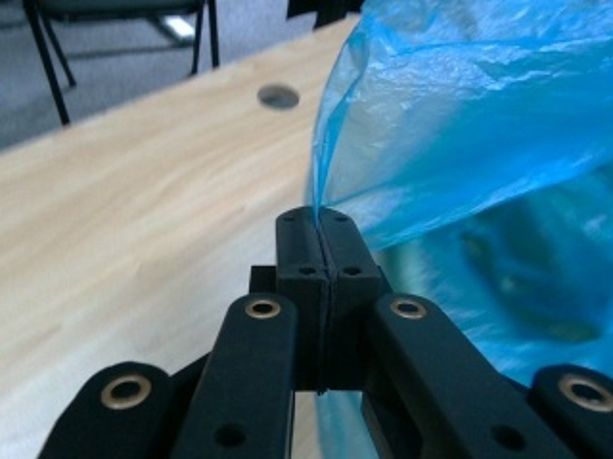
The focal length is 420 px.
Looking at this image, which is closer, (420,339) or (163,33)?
(420,339)

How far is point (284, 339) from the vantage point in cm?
6.5

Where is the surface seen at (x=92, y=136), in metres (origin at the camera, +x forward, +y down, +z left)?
(0.401, -0.094, 0.215)

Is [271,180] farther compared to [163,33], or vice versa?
[163,33]

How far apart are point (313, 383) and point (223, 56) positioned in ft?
5.550

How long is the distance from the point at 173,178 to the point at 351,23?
1.298ft

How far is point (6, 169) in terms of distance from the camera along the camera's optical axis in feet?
1.181

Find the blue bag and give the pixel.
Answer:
[518, 115]

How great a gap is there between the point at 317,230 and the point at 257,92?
421mm

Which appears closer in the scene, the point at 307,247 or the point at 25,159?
the point at 307,247

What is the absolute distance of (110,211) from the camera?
35.0cm

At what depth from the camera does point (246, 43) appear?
65.63 inches

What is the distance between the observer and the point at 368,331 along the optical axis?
0.076m

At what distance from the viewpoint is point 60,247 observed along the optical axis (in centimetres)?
32.1

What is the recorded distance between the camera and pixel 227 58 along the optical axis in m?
1.584

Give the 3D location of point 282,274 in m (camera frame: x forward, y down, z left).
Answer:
(0.081, 0.009, 0.005)

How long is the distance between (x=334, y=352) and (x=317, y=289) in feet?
0.044

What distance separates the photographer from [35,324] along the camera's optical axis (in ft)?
0.924
